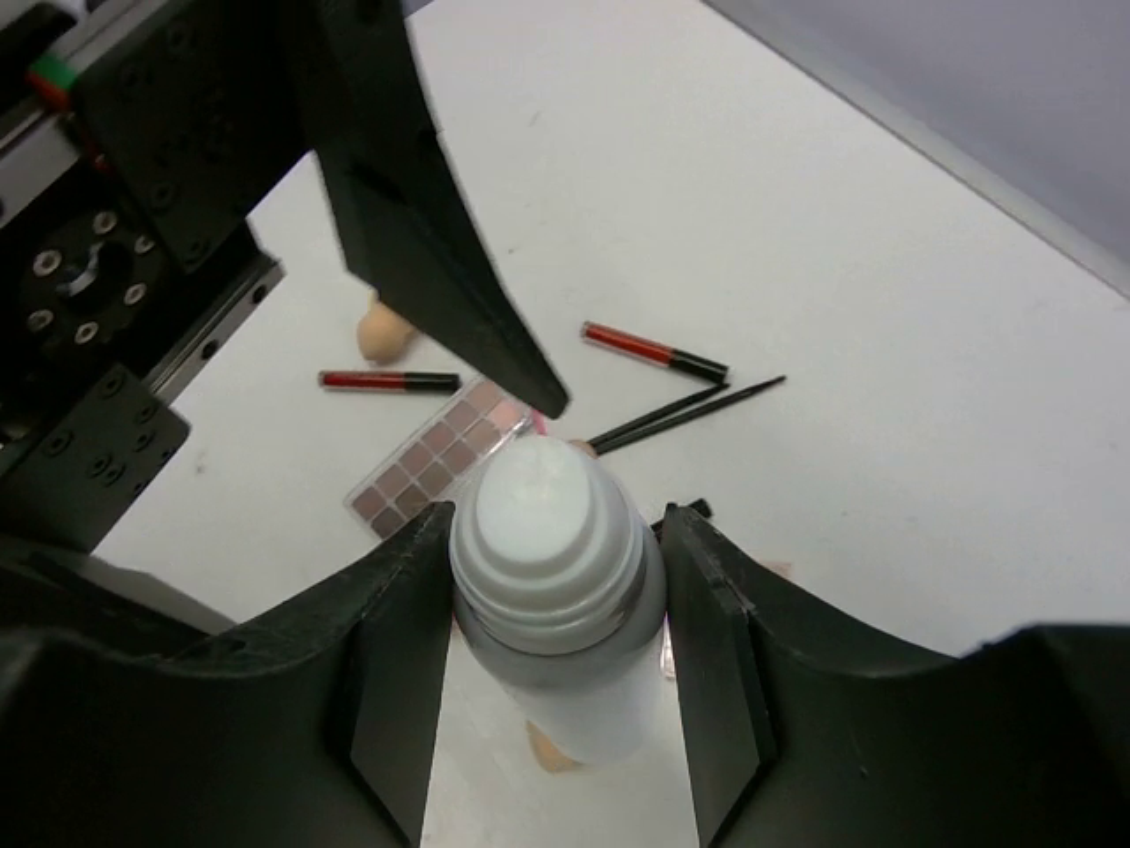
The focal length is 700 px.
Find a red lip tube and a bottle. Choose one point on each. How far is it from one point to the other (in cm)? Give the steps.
Red lip tube: pixel (680, 361), depth ≈ 46.7 cm
Bottle: pixel (555, 555), depth ≈ 10.6 cm
Offset in the image plane ≈ 10.2 cm
Depth offset = 46.7 - 10.6 = 36.1 cm
Distance = √(offset in the image plane² + depth offset²) = √(10.2² + 36.1²) = 37.5 cm
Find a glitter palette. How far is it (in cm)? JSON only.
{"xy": [481, 419], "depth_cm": 47.5}
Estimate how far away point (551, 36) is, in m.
0.623
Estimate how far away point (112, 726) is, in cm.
4.2
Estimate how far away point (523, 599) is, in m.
0.109
